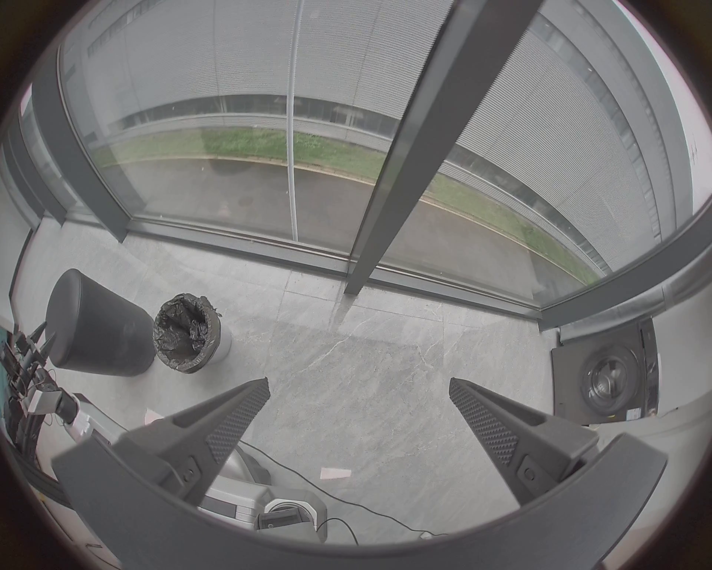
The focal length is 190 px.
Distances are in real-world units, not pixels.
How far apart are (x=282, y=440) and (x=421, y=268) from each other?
0.969 meters

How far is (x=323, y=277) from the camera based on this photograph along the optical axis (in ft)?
2.958

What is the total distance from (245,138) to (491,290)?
1.366m

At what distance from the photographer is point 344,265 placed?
35.04 inches

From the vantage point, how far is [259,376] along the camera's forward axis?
68.1 centimetres

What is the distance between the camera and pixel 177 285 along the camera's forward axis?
0.724 m

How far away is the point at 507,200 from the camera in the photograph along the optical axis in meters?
0.480

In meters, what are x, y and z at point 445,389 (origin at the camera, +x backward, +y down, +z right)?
(-0.813, 0.493, 0.438)

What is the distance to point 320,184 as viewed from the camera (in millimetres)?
564

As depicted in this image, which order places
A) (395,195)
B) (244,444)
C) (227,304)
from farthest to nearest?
(227,304) → (244,444) → (395,195)

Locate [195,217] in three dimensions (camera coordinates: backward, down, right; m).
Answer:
(-0.725, -0.330, -0.752)

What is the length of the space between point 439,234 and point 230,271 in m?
0.925

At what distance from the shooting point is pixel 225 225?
77.9 cm

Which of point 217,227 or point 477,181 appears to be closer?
point 477,181

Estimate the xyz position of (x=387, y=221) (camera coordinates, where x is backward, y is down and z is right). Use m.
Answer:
(-0.459, -0.162, 0.082)

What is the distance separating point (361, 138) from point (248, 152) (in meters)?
0.340

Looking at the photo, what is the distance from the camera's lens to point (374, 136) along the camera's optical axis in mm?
410

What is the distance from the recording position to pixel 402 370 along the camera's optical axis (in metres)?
0.816

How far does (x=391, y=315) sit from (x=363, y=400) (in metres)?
0.407

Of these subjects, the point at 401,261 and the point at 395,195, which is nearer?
the point at 395,195

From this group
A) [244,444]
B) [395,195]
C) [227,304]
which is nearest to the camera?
[395,195]

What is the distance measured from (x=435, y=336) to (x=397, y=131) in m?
0.880

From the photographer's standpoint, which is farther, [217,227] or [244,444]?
[217,227]
